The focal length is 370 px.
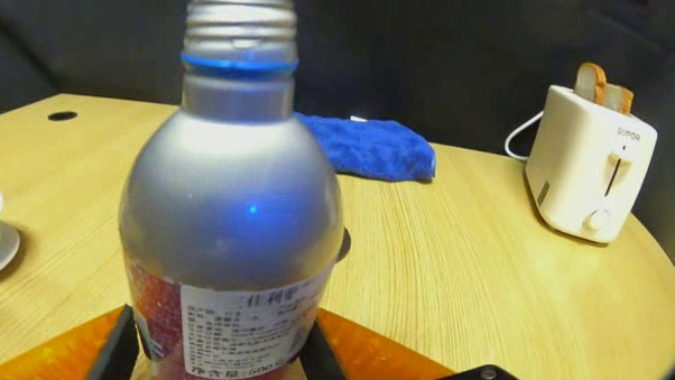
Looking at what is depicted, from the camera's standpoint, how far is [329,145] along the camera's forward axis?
0.47m

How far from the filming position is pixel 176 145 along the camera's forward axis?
75mm

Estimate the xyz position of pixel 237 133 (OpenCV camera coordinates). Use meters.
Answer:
(-0.022, -0.014, 0.076)

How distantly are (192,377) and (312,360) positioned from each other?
4.5 cm

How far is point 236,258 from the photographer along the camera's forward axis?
7.6 centimetres

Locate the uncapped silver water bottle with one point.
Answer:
(227, 195)

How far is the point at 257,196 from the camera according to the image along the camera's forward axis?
0.08 m

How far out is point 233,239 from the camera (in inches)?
2.95

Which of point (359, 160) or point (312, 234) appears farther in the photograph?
point (359, 160)

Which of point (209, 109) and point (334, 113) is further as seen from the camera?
point (334, 113)

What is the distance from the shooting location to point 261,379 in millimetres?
114

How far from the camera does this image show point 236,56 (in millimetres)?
68

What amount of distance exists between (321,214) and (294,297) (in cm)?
2.7

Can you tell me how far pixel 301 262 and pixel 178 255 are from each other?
0.03 metres

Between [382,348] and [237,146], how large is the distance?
0.324ft

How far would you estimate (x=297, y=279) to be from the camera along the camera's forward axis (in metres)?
0.09

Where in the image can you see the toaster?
[589,164]

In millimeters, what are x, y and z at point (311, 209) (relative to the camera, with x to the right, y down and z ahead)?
(-6, 5, 85)

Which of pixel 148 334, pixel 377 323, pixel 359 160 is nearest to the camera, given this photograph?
pixel 148 334
